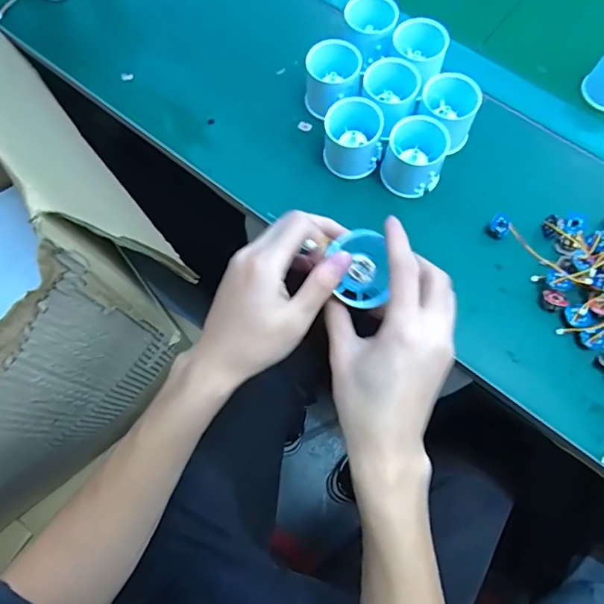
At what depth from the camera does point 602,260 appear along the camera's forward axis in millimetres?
398

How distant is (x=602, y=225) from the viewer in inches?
16.94

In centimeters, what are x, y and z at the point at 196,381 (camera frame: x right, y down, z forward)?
(-7.2, 5.4, 31.9)

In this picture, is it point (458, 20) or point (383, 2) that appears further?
point (458, 20)

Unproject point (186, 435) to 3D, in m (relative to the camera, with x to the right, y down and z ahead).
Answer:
(-0.081, 0.094, 0.327)

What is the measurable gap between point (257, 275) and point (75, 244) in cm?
11.8

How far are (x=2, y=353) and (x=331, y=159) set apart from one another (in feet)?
1.031

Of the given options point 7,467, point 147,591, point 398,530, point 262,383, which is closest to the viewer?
point 398,530

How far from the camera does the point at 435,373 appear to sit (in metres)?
0.299

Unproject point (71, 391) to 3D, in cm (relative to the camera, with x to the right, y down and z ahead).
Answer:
(-20.2, 7.8, 41.1)

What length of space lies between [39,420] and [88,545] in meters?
0.131

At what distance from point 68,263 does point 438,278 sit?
23.9 cm

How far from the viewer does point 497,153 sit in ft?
1.552

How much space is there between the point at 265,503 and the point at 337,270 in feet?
1.274

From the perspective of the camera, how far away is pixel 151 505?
0.334m

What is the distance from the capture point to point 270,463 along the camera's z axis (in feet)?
1.967

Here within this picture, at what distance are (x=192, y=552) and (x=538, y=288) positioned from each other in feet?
1.325

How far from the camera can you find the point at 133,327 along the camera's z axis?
1.394ft

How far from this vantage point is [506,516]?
1.892 ft

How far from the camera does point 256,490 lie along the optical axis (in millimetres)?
571

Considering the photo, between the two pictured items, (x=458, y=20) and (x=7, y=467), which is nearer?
(x=7, y=467)

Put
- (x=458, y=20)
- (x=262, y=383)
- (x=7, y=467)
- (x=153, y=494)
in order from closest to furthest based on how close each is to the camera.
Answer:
(x=153, y=494) → (x=7, y=467) → (x=262, y=383) → (x=458, y=20)

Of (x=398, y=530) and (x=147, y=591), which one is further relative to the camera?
(x=147, y=591)
